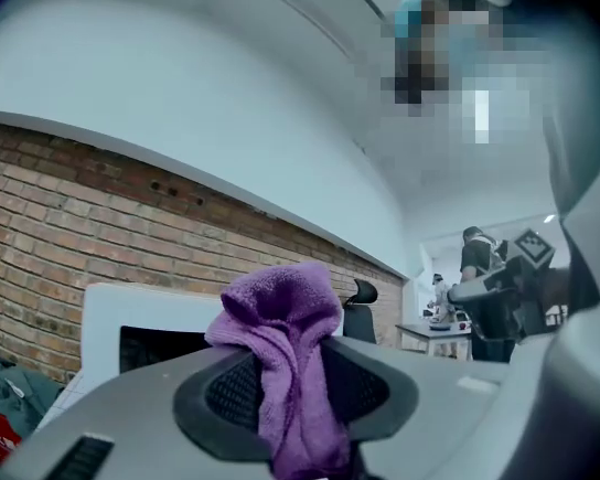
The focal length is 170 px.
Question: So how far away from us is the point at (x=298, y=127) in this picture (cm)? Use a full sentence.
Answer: The point at (x=298, y=127) has a depth from the camera of 103.4 cm.

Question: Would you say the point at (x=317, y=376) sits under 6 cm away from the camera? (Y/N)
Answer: N

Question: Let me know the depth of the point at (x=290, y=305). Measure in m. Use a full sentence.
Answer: The point at (x=290, y=305) has a depth from the camera of 0.098 m.

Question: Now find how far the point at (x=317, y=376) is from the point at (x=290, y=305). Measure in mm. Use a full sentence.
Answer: Measured point to point, the point at (x=290, y=305) and the point at (x=317, y=376) are 51 mm apart.

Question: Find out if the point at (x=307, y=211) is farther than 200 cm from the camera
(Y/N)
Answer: N

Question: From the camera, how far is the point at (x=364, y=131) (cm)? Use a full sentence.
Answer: The estimated depth of the point at (x=364, y=131) from the camera is 176.5 cm.

